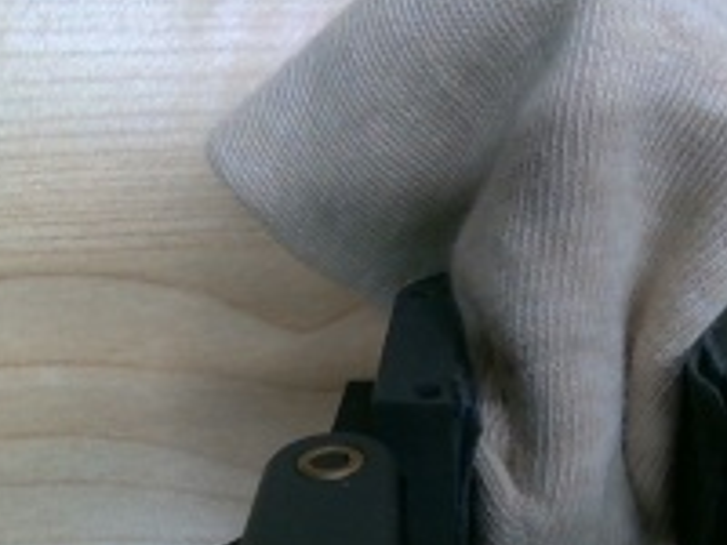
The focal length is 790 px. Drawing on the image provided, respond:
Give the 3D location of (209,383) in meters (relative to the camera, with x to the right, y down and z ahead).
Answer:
(-0.024, 0.018, 0.131)

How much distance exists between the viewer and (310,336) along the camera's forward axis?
0.131 meters

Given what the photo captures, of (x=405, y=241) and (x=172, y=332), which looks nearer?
(x=405, y=241)

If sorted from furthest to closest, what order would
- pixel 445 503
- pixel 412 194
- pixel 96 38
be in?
1. pixel 96 38
2. pixel 412 194
3. pixel 445 503

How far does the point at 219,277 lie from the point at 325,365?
0.022m

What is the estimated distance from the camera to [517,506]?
0.083m

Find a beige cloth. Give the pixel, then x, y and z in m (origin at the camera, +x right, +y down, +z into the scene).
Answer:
[583,223], at (0.024, -0.005, 0.083)

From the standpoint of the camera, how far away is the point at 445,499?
0.079 metres

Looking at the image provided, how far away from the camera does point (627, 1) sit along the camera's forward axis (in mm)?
83

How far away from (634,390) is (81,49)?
0.094 meters

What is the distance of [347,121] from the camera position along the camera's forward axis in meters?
0.099

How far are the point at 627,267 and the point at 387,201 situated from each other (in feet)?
0.104

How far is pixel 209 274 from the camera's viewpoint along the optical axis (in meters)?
0.130

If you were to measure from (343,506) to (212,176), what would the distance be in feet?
0.238

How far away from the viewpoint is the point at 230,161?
12.0 centimetres

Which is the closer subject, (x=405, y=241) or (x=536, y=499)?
(x=536, y=499)

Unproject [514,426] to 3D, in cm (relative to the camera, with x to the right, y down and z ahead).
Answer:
(1.7, 1.7, 8.5)

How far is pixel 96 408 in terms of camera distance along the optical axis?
0.429 feet
